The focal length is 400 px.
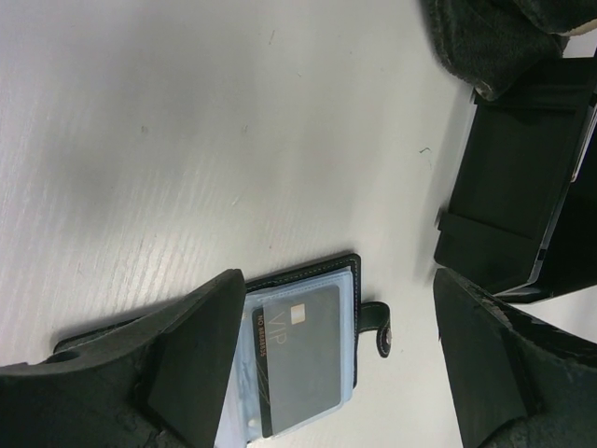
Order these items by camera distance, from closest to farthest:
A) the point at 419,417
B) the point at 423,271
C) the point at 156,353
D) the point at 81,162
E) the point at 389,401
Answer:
the point at 156,353 < the point at 81,162 < the point at 423,271 < the point at 389,401 < the point at 419,417

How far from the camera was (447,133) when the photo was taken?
0.855ft

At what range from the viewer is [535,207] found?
23.4cm

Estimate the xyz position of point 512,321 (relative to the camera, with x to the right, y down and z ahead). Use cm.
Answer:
(4.9, 2.2, 8.7)

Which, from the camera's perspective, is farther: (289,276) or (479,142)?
(479,142)

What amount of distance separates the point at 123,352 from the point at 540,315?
17.79 inches

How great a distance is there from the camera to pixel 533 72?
9.21 inches

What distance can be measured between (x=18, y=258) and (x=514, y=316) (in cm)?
17.3

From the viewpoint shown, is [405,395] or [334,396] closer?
[334,396]

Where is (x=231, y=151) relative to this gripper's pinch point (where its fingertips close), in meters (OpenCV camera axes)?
(-0.045, -0.053, 0.044)

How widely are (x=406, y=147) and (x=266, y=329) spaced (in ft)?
0.450

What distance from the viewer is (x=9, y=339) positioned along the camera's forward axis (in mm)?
170

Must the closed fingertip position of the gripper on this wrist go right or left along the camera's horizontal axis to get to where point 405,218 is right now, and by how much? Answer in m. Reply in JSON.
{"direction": "right", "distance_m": 0.056}

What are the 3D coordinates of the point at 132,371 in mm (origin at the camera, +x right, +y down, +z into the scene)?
(-28, 26, 73)

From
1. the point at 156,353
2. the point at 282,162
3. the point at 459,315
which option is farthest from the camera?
the point at 282,162

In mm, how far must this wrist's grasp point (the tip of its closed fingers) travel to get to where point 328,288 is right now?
85

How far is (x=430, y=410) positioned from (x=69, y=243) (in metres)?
0.314

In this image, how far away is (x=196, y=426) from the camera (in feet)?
0.335

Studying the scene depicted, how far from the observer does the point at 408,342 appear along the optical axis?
0.300 m

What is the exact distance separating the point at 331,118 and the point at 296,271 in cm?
8.6

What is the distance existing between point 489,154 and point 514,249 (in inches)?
2.59

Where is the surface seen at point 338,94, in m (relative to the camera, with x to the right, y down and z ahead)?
(0.021, -0.068, 0.212)

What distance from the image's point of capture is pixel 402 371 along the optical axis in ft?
1.011

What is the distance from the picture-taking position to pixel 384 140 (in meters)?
0.236

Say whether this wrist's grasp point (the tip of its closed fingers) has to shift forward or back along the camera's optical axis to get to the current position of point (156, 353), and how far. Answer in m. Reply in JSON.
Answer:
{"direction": "back", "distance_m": 0.067}

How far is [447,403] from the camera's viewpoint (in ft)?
1.175

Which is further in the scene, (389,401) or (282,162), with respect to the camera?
(389,401)
